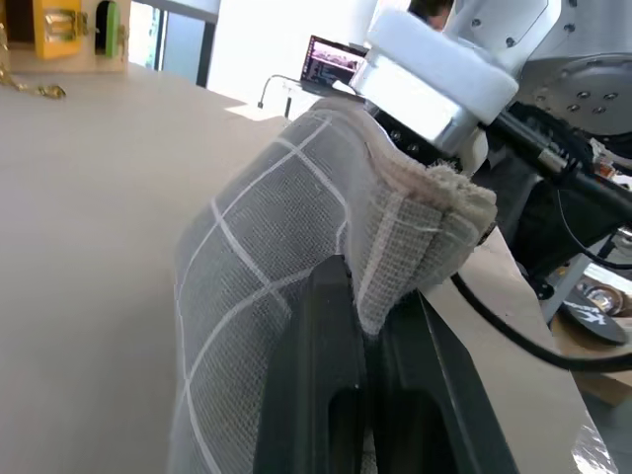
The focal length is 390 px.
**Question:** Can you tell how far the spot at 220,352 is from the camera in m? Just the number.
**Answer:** 0.091

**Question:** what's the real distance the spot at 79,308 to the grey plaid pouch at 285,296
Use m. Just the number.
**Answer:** 0.130

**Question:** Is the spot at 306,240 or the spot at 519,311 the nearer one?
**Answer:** spot at 306,240

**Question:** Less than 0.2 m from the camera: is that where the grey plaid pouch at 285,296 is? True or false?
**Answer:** true

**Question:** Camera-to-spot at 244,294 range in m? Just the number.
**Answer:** 0.101

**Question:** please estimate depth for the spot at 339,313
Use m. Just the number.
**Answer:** 0.064

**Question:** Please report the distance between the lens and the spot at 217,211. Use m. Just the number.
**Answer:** 0.134

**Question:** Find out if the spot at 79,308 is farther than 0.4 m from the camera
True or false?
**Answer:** false

